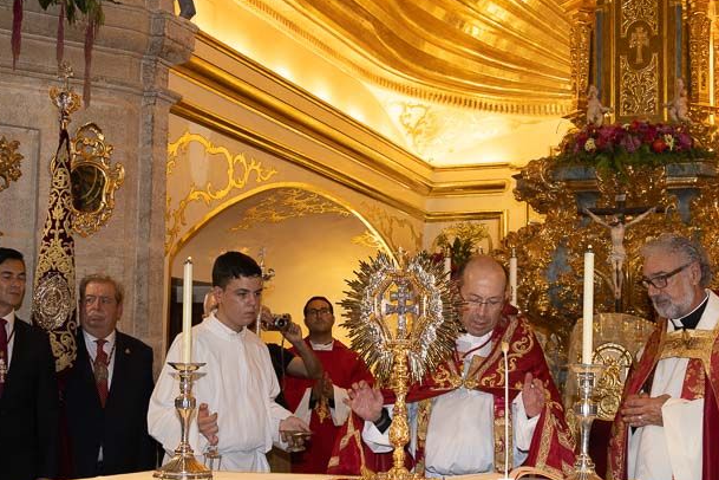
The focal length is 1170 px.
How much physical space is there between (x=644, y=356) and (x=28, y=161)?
11.3 feet

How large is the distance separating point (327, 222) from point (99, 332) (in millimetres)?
6310

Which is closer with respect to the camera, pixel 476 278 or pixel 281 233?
pixel 476 278

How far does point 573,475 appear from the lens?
3.04m

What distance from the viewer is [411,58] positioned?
1312 centimetres

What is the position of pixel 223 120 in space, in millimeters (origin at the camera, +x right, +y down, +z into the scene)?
(-988, -876, 8758)

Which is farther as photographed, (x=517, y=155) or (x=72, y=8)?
(x=517, y=155)

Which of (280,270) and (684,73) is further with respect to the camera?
(280,270)

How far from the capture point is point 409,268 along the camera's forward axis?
11.6ft

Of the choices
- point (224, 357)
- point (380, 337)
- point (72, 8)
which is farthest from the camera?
point (72, 8)

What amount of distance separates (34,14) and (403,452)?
376 centimetres

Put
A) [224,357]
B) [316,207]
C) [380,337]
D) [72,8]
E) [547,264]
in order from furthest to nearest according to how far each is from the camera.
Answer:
[316,207], [547,264], [72,8], [224,357], [380,337]

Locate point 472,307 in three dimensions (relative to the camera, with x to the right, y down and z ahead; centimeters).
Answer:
(38, 23, 387)

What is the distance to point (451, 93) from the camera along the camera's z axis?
1349cm

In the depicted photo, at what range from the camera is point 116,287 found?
5582 mm

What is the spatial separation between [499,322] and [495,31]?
31.5 feet

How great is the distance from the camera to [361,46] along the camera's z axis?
40.7ft

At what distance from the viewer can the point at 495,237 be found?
13102 mm

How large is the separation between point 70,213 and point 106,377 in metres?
1.04

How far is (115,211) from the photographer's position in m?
6.41

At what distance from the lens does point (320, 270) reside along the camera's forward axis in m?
12.6

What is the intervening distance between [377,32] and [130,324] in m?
6.70

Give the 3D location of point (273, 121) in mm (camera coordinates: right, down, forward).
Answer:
(-699, -969, 9750)
